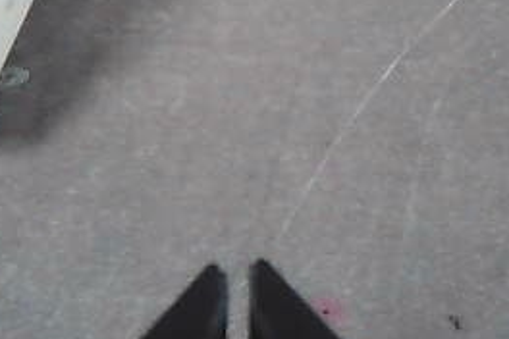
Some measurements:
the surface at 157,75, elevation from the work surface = 0.0 cm
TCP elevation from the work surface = 11.1 cm
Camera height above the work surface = 20.8 cm
